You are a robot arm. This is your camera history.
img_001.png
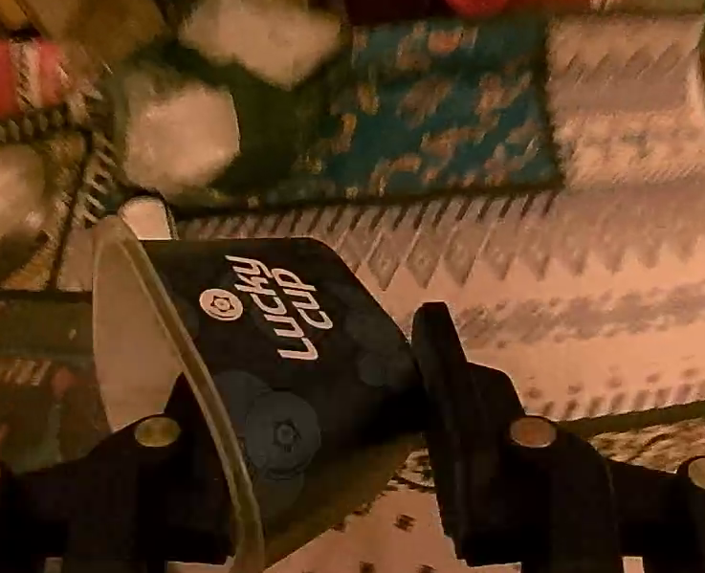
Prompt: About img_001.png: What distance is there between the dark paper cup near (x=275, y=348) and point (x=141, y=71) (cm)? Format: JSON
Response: {"result_cm": 22.8}

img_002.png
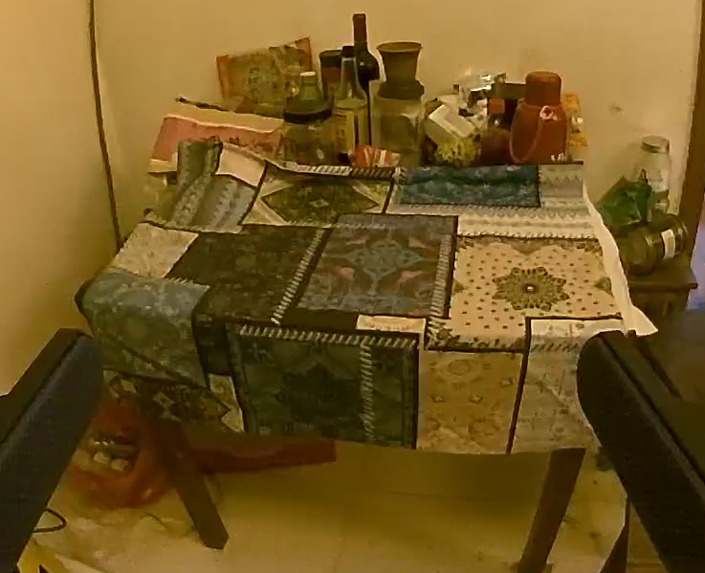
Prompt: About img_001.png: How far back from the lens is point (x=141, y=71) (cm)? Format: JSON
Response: {"result_cm": 26.2}

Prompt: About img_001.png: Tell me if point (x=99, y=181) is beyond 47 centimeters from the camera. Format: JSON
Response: {"result": false}

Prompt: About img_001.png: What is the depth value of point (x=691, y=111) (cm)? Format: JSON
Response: {"result_cm": 26.1}

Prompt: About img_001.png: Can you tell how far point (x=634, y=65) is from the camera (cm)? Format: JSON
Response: {"result_cm": 25.4}

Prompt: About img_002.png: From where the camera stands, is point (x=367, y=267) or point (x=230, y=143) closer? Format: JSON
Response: {"result": "point (x=367, y=267)"}

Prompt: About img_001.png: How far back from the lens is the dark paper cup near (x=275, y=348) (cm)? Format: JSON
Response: {"result_cm": 8.8}

